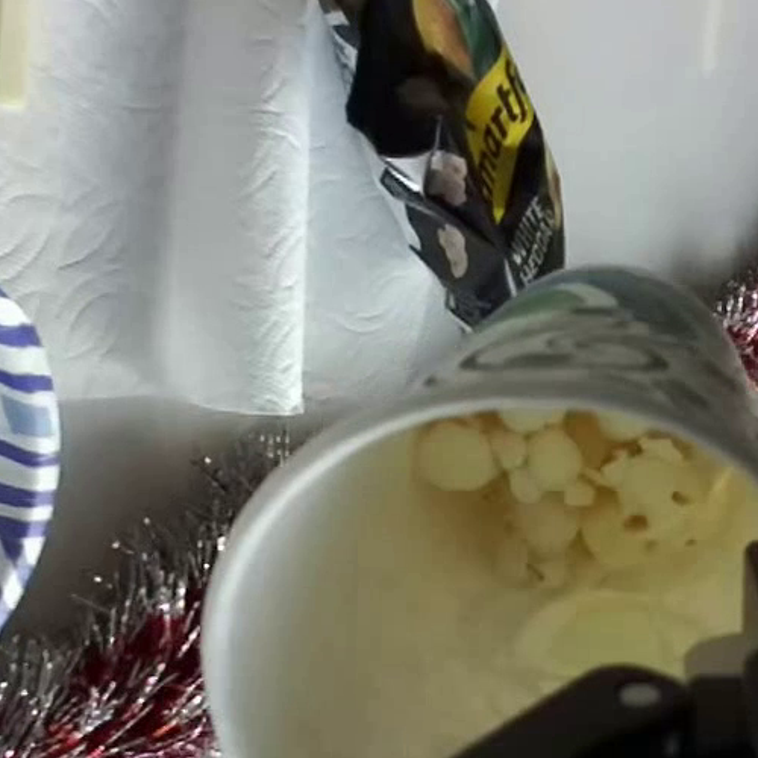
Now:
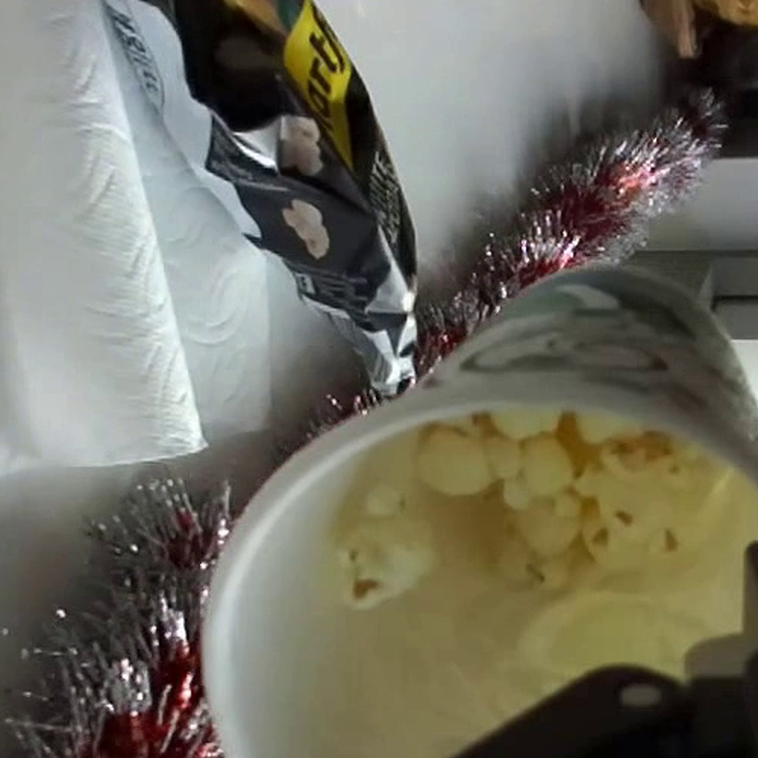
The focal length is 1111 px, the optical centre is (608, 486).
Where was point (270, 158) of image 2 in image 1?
[417, 184]
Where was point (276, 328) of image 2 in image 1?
[426, 331]
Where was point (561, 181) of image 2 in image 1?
out of view
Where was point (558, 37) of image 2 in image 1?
out of view
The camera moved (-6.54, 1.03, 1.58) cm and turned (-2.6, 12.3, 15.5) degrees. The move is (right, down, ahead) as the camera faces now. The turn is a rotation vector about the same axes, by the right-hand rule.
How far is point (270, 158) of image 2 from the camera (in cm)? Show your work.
Same point in image 1: (417, 184)
Lens distortion: small
With the camera's turn undone = (417, 184) rotated by (2.6, -12.3, -15.5) degrees = (67, 207)
Shift in x = 67 − 270 = -203 px
Pixels from centre = 67 − 608 = -541 px
Depth = (focal length × move right − pixels from centre × move ahead) / shift = (1111 × (-6.54) − (-541) × 1.58) / (-203) = (-7265.94 − (-854.78)) / (-203) = -6411.16 / (-203) = 31.6 cm
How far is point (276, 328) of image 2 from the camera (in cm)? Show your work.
Same point in image 1: (426, 331)
Lens distortion: small
With the camera's turn undone = (426, 331) rotated by (2.6, -12.3, -15.5) degrees = (123, 360)
Shift in x = 123 − 276 = -153 px
Pixels from centre = 123 − 608 = -485 px
Depth = (focal length × move right − pixels from centre × move ahead) / shift = (1111 × (-6.54) − (-485) × 1.58) / (-153) = (-7265.94 − (-766.3)) / (-153) = -6499.64 / (-153) = 42.5 cm
